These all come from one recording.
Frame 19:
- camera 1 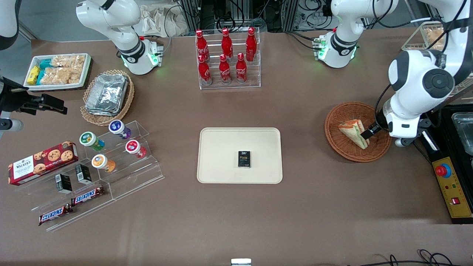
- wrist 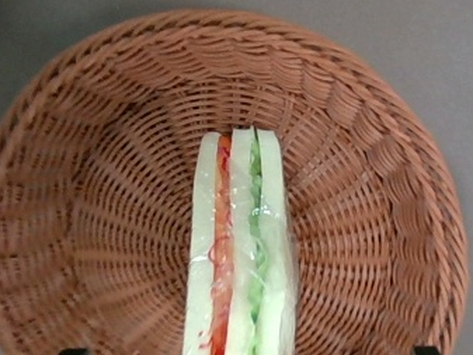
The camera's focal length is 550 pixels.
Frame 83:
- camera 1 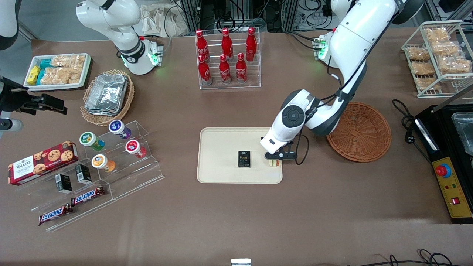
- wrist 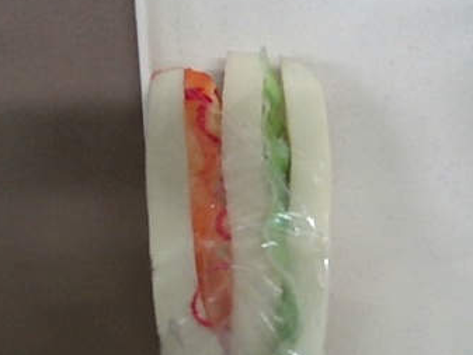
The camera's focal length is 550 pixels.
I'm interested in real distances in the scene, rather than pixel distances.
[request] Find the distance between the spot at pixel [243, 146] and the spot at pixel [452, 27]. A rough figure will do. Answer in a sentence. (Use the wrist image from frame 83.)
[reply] That's roughly 0.09 m.
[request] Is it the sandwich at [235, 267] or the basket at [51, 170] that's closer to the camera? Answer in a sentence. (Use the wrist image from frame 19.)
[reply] The sandwich is nearer.
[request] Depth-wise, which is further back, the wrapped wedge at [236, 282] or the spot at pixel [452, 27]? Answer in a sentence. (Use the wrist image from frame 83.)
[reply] I think the spot at pixel [452, 27].
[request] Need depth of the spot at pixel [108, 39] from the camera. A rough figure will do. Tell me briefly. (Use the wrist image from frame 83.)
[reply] 0.19 m from the camera.
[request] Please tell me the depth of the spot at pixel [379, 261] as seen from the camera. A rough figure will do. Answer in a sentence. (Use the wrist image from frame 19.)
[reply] The camera is 0.34 m from the spot at pixel [379, 261].
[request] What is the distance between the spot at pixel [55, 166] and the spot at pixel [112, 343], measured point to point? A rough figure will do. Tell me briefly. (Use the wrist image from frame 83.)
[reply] Close to 0.07 m.
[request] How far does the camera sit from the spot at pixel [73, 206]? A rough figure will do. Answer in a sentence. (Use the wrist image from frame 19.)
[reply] The depth is 0.38 m.
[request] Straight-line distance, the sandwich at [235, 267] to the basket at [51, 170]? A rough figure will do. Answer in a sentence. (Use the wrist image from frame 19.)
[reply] It comes to 0.15 m.
